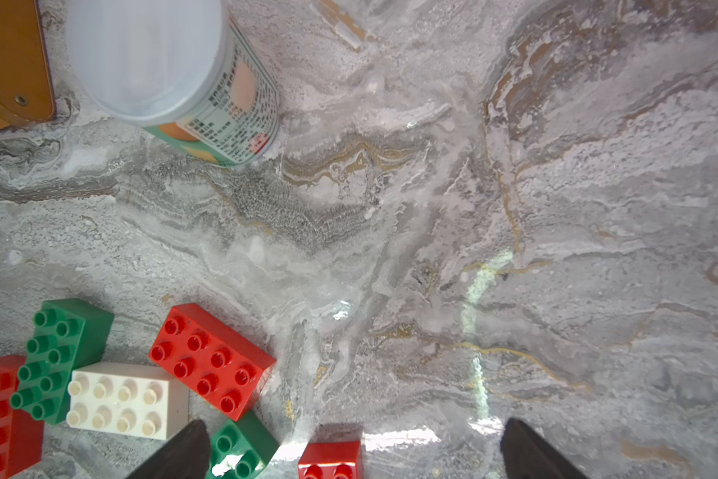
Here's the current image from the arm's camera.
How far does the hand need to go straight ahead to be even with the white brick at 113,391 (centimeters)? -> 6.3 cm
Say whether the arm needs to shift left or right to align with the white brick at 113,391. -> left
